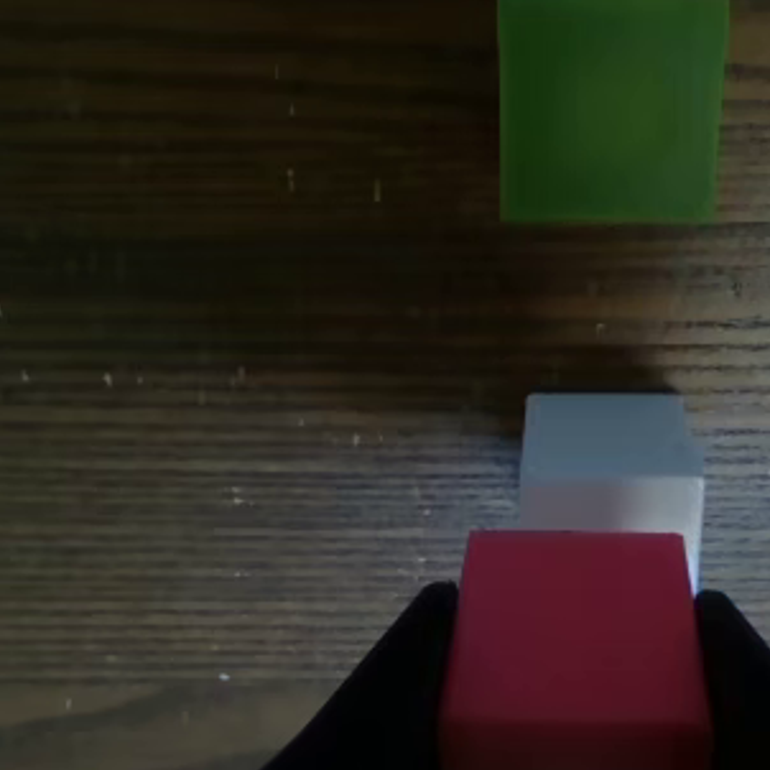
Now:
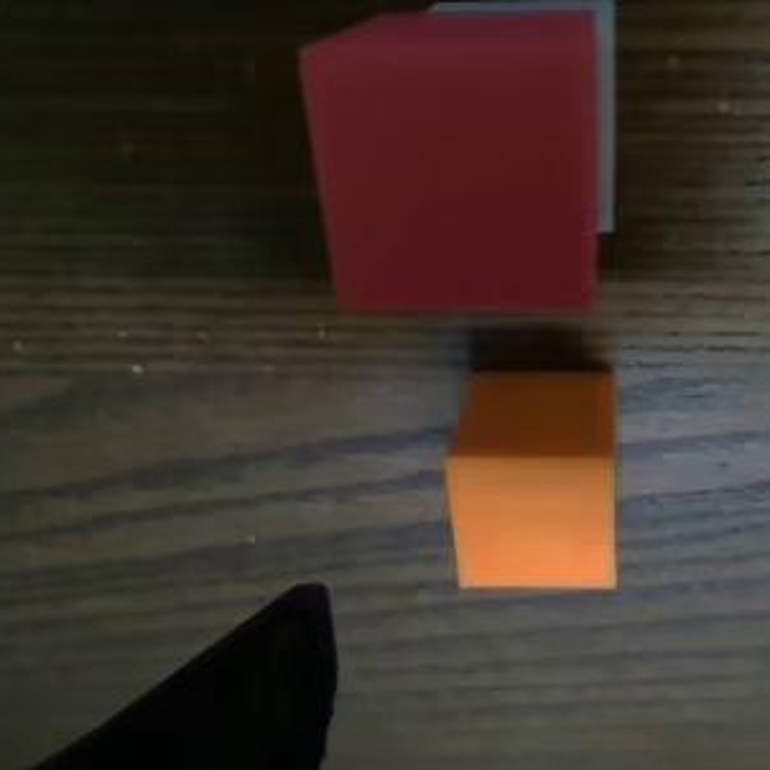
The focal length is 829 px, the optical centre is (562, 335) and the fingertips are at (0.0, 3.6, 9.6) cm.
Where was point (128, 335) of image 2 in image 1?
[220, 648]
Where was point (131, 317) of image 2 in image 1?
[224, 634]
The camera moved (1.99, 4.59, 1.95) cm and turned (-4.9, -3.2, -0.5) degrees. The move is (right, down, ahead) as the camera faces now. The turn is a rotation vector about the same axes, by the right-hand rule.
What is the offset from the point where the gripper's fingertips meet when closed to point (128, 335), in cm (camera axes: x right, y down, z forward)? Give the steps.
Same point in image 1: (220, 648)
Lens distortion: small
Without the rotation = (220, 648) rotated by (4.9, 3.2, 0.5) degrees = (279, 561)
Shift in y = 561 − 335 = 226 px
Pixels from centre = 561 − 335 = 226 px
Depth = (focal length × move down − pixels from centre × move ahead) ÷ shift = (829 × 4.59 − 226 × 1.95) ÷ 226 = (3805.11 − 440.7) ÷ 226 = 3364.41 ÷ 226 = 14.9 cm
Right of the camera = (x − centre x) × depth ÷ focal length = (128 − 562) × 14.9 ÷ 829 = -7.8 cm
Down from the camera = (y − centre y) × depth ÷ focal length = (335 − 335) × 14.9 ÷ 829 = 0.0 cm
Offset = (right, down, depth) − fingertips = (-7.8, 0.0, 14.9) − (0.0, 3.6, 9.6) = (-7.8, -3.6, 5.3) cm
Between the fingers? no
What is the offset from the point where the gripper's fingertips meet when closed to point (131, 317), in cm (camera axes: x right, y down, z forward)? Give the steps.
Same point in image 1: (224, 634)
Lens distortion: small
Without the rotation = (224, 634) rotated by (4.9, 3.2, 0.5) degrees = (283, 548)
Shift in y = 548 − 317 = 231 px
Pixels from centre = 548 − 335 = 213 px
Depth = (focal length × move down − pixels from centre × move ahead) ÷ shift = (829 × 4.59 − 213 × 1.95) ÷ 231 = (3805.11 − 415.35) ÷ 231 = 3389.76 ÷ 231 = 14.7 cm
Right of the camera = (x − centre x) × depth ÷ focal length = (131 − 562) × 14.7 ÷ 829 = -7.6 cm
Down from the camera = (y − centre y) × depth ÷ focal length = (317 − 335) × 14.7 ÷ 829 = -0.3 cm
Offset = (right, down, depth) − fingertips = (-7.6, -0.3, 14.7) − (0.0, 3.6, 9.6) = (-7.6, -3.9, 5.1) cm
Between the fingers? no
